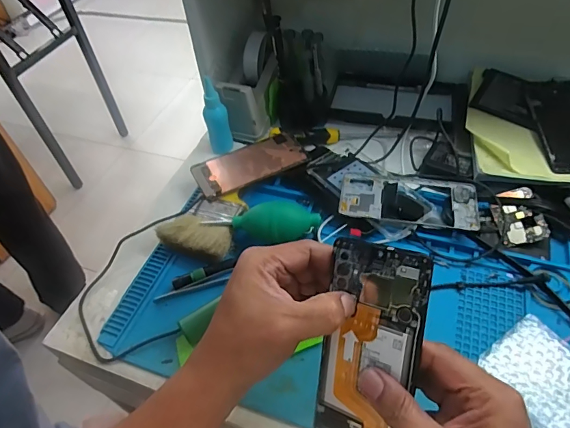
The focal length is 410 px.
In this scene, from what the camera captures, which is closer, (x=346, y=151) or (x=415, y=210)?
(x=415, y=210)

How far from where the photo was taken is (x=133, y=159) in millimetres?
1678

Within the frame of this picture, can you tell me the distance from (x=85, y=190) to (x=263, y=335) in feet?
5.418

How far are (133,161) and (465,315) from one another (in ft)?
4.995

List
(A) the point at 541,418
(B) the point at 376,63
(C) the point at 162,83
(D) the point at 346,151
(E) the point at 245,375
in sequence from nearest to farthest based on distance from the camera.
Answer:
(E) the point at 245,375 < (A) the point at 541,418 < (D) the point at 346,151 < (B) the point at 376,63 < (C) the point at 162,83

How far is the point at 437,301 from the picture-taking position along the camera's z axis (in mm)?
441

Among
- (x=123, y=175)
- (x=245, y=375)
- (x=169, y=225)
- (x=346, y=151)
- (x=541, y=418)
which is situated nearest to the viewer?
(x=245, y=375)

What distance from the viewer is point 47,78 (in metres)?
1.561

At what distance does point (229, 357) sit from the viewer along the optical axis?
0.909 feet

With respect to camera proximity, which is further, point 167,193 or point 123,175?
point 123,175

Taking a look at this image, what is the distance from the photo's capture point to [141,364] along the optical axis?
42.9 centimetres

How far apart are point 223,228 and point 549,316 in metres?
0.369

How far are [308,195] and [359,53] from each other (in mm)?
285

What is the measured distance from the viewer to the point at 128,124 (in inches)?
75.90

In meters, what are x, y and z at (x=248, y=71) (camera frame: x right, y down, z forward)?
(-0.057, -0.224, 0.640)

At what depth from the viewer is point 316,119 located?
2.122 ft

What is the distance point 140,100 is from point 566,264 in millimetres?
2013

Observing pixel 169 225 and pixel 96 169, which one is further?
pixel 96 169

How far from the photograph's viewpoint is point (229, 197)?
0.539m

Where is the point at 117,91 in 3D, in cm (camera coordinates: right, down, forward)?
(-79.7, -58.5, 194.5)

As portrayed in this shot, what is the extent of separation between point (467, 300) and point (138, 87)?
199.9 cm

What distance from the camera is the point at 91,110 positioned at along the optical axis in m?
1.732

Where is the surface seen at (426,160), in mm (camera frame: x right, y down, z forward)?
(190, -72, 549)
